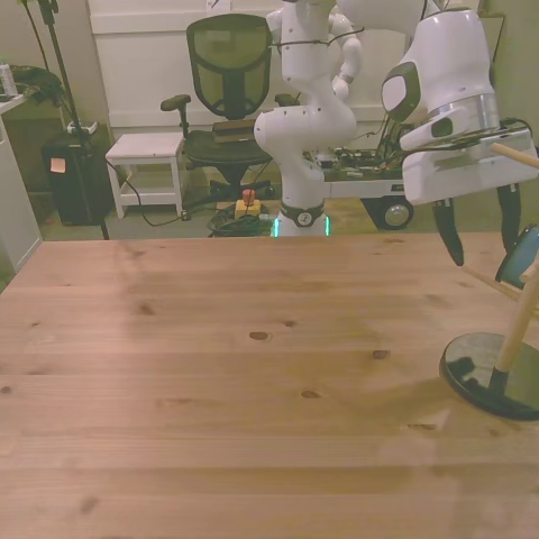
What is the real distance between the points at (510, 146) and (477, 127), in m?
0.078
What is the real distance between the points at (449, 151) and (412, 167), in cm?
5.6
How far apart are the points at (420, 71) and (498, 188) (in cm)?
20.4
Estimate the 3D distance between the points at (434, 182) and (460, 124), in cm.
8.2
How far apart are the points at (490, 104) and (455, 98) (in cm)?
4.6
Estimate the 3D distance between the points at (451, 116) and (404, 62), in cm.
13.4
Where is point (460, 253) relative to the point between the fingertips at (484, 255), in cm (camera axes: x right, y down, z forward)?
-4.4, -0.3, -1.9
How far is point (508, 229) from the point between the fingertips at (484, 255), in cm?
5.1
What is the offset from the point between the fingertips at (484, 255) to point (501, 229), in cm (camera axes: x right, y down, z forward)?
3.2, -3.9, 1.2
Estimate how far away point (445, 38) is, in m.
0.588
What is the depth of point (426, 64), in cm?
61.7
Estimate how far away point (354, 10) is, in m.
0.767
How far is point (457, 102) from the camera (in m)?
0.592
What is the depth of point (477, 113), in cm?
58.6
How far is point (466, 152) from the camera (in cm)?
61.5
